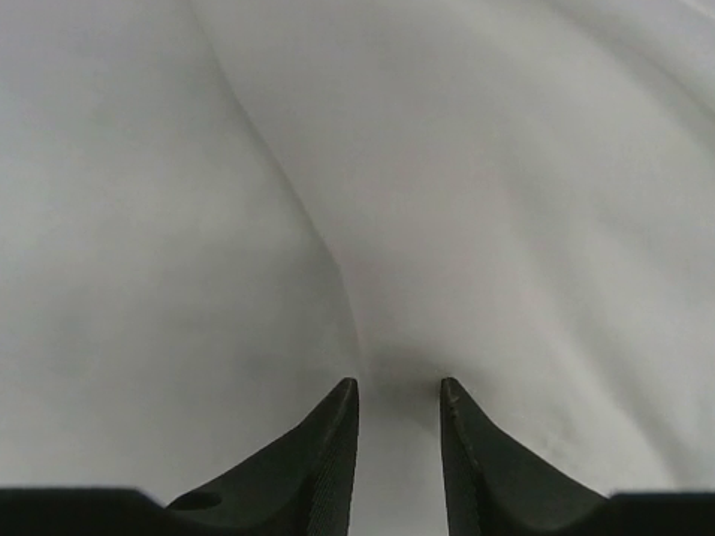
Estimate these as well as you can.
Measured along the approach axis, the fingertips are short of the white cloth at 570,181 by 34 mm.
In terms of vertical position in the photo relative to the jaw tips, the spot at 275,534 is further down.
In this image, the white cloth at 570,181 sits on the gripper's right.
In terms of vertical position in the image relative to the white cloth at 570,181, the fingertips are further down.
